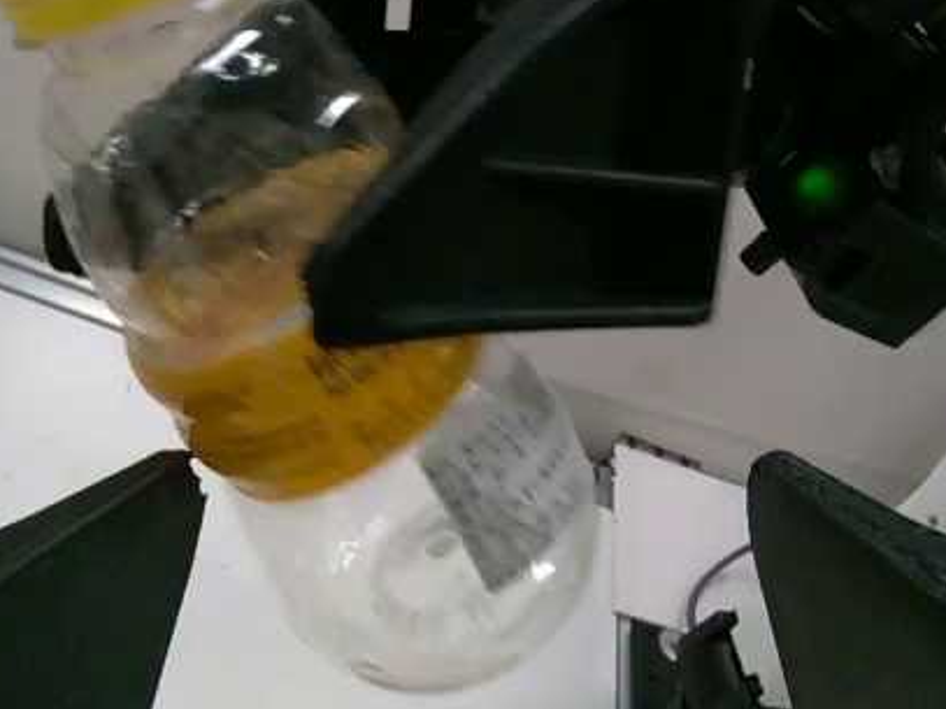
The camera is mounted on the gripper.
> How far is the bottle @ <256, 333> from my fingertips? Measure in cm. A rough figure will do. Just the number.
5
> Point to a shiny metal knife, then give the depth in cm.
Shiny metal knife not found.
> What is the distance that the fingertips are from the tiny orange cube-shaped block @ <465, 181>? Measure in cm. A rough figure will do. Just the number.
Not in the image.
